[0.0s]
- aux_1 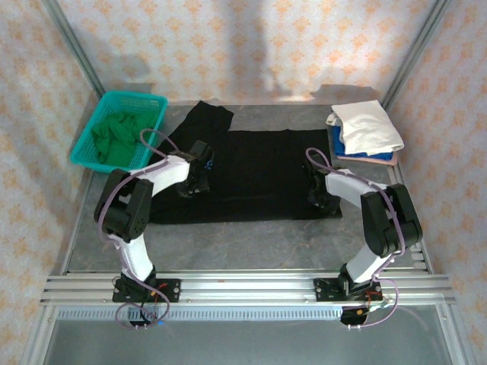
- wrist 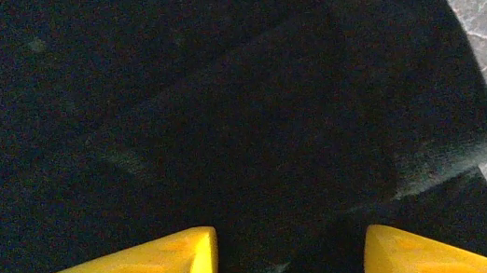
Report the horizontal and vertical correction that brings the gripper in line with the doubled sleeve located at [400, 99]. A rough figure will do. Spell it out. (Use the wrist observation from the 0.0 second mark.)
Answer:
right: three centimetres, up: three centimetres
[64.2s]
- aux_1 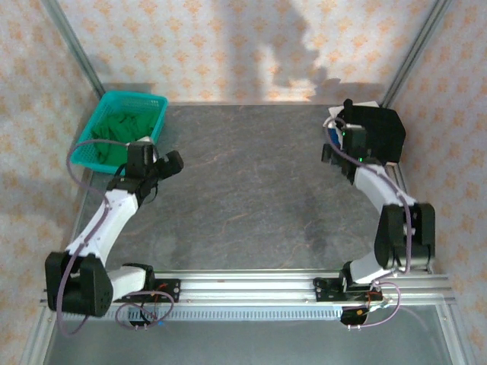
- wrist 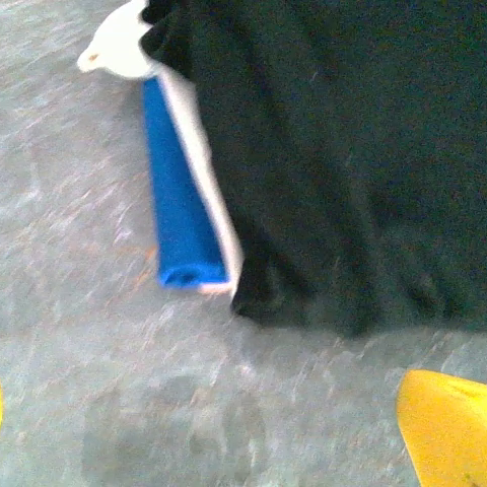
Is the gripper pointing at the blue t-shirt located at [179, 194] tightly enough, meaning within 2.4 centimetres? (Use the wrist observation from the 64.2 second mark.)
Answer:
yes
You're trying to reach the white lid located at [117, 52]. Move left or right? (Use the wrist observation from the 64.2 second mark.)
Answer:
left
